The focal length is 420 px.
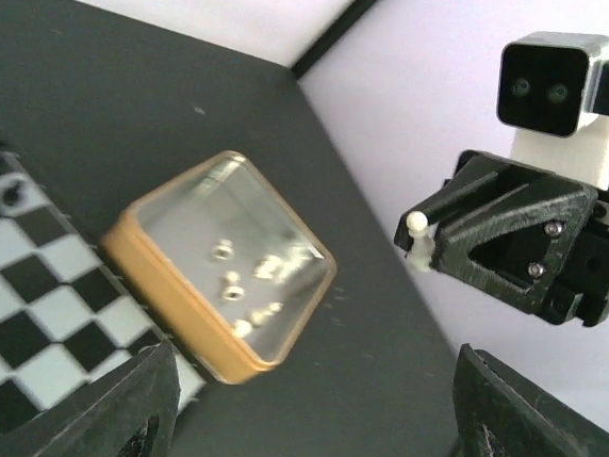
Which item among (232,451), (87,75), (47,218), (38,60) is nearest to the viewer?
(47,218)

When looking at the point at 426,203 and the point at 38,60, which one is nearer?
the point at 426,203

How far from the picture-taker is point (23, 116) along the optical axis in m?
0.375

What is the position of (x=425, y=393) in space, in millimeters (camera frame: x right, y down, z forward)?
(171, 234, 585)

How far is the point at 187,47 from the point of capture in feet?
2.032

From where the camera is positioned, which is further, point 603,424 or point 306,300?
point 603,424

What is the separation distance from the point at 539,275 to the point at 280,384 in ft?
0.979

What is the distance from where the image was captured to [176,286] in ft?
1.113

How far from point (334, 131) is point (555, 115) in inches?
26.65

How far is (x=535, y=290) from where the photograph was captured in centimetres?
19.3

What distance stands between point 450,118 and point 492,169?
22.21 inches

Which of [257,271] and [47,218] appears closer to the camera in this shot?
[47,218]

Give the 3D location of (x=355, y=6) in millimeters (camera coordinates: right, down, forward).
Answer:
(96, -418, 778)

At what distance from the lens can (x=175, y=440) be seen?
323mm

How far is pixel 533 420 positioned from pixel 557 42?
18.6 cm

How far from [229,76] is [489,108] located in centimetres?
42.7

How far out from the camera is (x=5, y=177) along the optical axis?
322 mm

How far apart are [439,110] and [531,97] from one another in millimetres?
563

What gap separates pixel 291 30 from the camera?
0.775 metres

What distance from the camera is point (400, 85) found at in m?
0.764

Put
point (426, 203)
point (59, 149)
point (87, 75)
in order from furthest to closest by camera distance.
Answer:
point (87, 75)
point (59, 149)
point (426, 203)

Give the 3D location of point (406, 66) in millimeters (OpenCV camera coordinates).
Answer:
(186, -296, 755)

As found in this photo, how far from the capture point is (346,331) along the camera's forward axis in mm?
535
